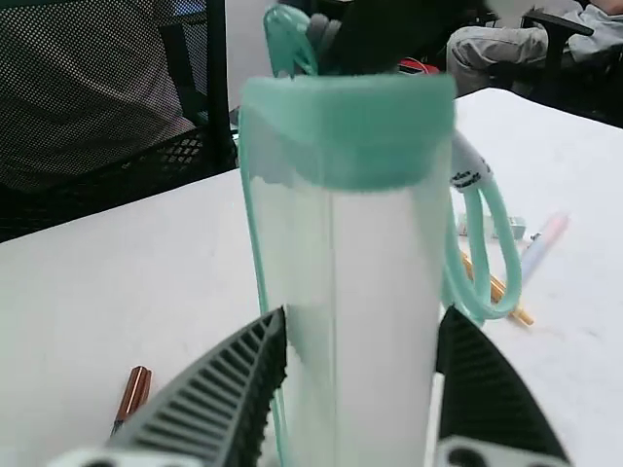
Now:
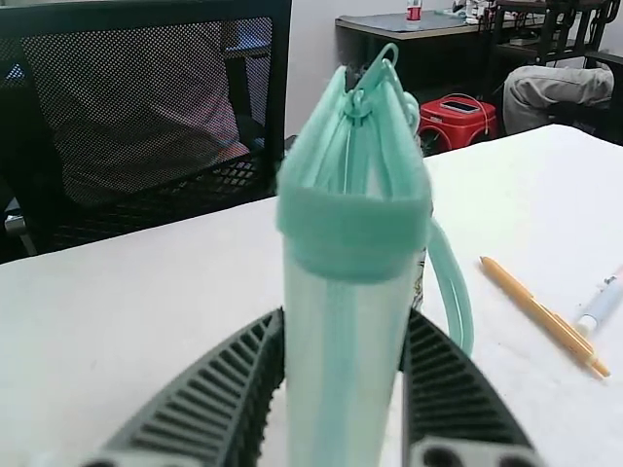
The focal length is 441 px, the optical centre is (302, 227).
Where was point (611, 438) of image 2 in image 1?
[536, 380]
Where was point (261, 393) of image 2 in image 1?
on the gripper
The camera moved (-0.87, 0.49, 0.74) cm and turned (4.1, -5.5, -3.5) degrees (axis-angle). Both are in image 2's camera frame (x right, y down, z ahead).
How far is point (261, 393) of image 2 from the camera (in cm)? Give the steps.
Same point in image 1: it moves with the camera, so can't triangulate
Depth by eye ≈ 10.5 cm
